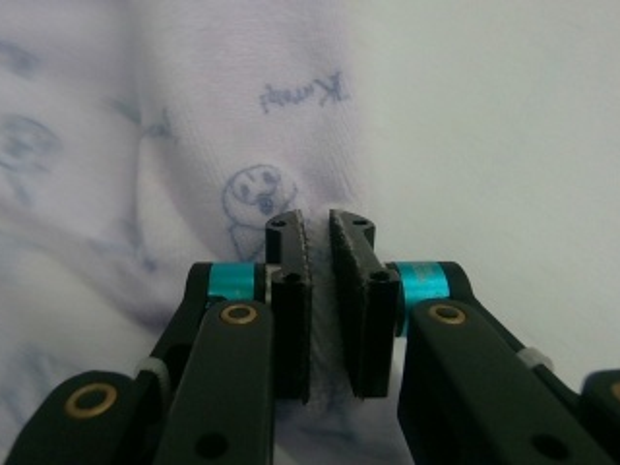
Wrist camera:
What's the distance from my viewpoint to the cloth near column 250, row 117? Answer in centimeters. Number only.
12.6
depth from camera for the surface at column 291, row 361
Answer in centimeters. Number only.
8.2
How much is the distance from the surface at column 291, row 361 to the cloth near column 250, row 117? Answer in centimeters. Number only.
7.5
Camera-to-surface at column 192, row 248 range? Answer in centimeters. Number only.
11.2
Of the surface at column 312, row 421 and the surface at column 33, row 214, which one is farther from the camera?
surface at column 33, row 214
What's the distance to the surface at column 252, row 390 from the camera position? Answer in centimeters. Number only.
5.5
